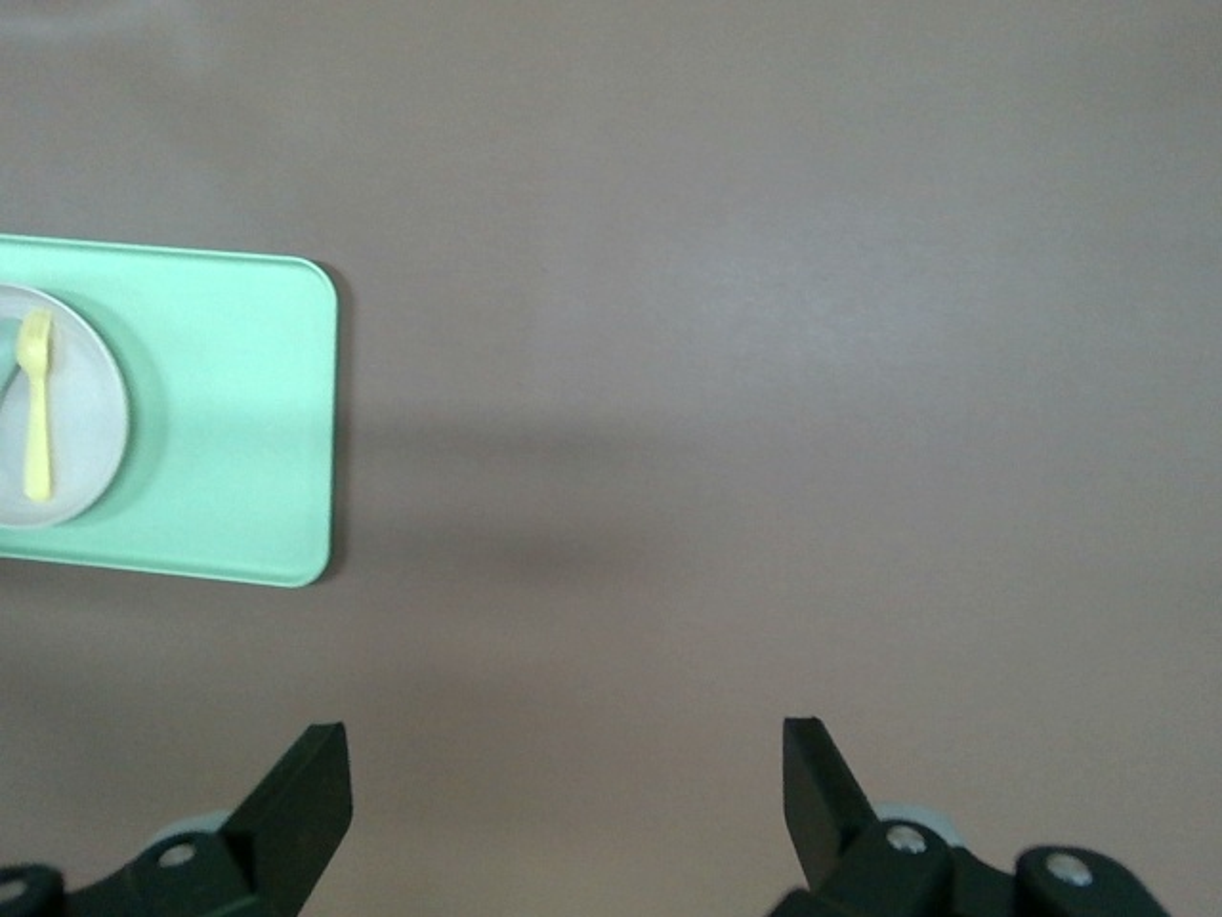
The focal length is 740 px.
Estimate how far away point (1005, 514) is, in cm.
56.2
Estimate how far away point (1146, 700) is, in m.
0.573
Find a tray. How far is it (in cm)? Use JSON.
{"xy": [231, 440], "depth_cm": 60.0}
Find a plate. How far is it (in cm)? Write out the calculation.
Position in the image: (86, 409)
Endpoints: (64, 304), (64, 520)
Size in pixels = 520 - 304 = 216 px
Physical size: about 17.5 cm
Distance = focal length * physical size / size in pixels = 740 * 17.5 / 216 = 60.0 cm
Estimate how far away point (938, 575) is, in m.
0.573
